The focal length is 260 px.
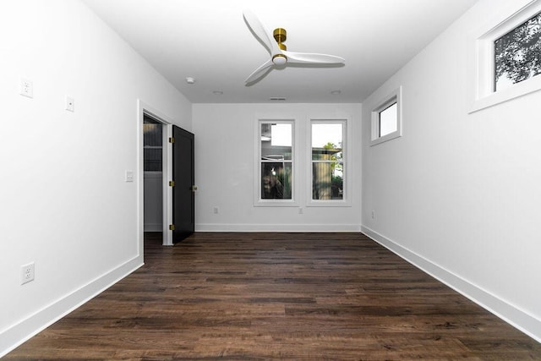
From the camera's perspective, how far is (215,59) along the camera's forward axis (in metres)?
3.31

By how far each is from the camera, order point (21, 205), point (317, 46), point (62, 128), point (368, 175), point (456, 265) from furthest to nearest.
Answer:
point (368, 175) > point (317, 46) > point (456, 265) > point (62, 128) > point (21, 205)

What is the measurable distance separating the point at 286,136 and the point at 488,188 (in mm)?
3707

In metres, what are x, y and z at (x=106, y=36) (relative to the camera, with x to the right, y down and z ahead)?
(-1.60, -1.40, 2.58)

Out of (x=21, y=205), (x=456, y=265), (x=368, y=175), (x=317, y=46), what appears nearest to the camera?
(x=21, y=205)

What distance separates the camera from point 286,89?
14.5 feet

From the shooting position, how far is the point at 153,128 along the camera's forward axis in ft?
17.4

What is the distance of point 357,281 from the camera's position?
2715 millimetres

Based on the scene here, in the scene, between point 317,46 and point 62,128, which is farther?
point 317,46

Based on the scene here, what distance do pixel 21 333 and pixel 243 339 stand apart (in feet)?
4.73

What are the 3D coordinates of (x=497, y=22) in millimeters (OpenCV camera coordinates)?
(1784, -1243, 2076)

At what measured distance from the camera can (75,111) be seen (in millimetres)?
2201

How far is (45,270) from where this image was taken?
6.24 feet

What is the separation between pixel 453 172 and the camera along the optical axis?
2580mm

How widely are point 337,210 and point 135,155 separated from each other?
12.4ft

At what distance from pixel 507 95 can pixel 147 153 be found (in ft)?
17.7

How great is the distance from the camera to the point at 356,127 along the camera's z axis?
527 centimetres

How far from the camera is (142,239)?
3.27m

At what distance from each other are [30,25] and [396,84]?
3.96 metres

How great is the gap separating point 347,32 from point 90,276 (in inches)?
134

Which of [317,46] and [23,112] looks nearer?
[23,112]

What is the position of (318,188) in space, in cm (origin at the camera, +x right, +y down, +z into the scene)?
(98, 16, 541)

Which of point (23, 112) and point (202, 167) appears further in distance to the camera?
point (202, 167)
